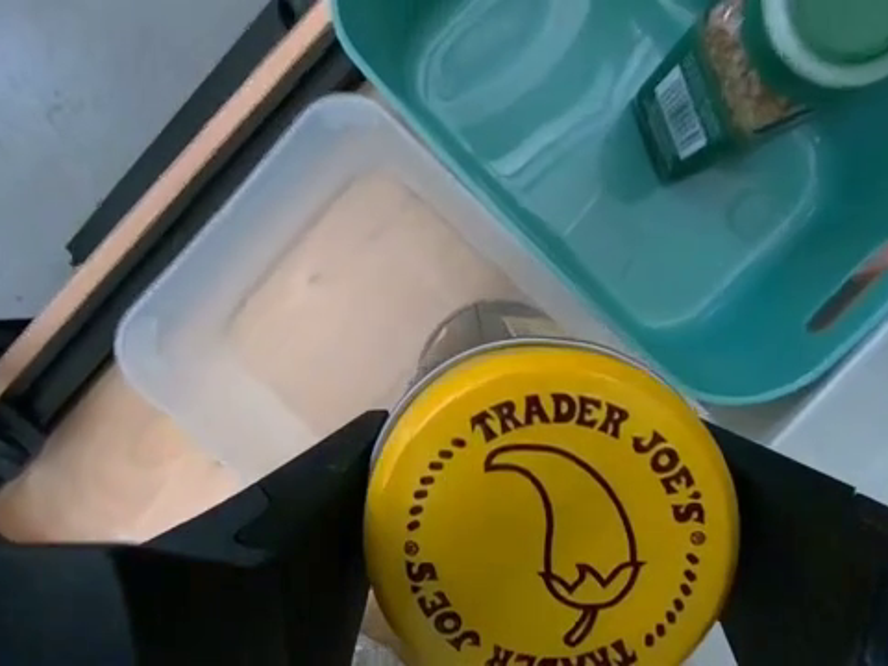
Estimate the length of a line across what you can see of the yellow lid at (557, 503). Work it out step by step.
True size ≈ 4.6 cm
Opposite edges: (366, 505), (735, 502)
Size in pixels = sqrt((735 - 366)^2 + (505 - 502)^2) = 369 px
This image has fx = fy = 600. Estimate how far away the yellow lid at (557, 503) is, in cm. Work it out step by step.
Distance = focal length * true size / size in pixels = 600 * 4.6 / 369 = 7.5 cm
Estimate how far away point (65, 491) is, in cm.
27.5
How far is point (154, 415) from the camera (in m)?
0.274
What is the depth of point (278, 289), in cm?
26.9
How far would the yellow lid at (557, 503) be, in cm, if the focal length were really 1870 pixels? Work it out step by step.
Distance = focal length * true size / size in pixels = 1870 * 4.6 / 369 = 23.3 cm
